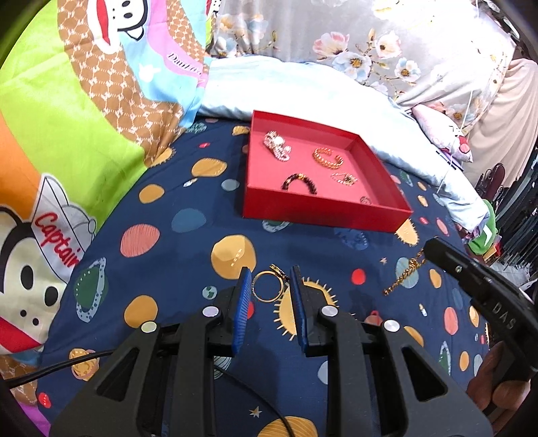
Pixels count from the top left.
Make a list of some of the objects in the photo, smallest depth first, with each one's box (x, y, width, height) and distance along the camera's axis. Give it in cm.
1. small ring: [281, 173, 36, 22]; 30.2 cm
2. red box: [243, 111, 169, 121]; 33.2 cm
3. gold ring bracelet: [313, 148, 31, 21]; 37.0 cm
4. light blue blanket: [200, 56, 289, 175]; 46.0 cm

